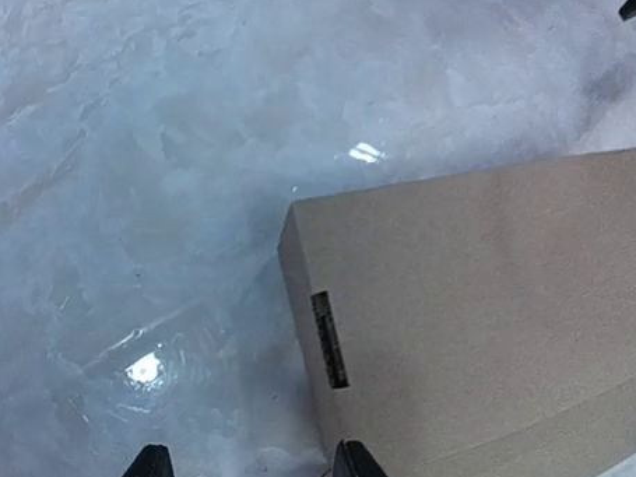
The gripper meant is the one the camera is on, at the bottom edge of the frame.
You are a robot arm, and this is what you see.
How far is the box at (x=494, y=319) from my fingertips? About 0.097 m.
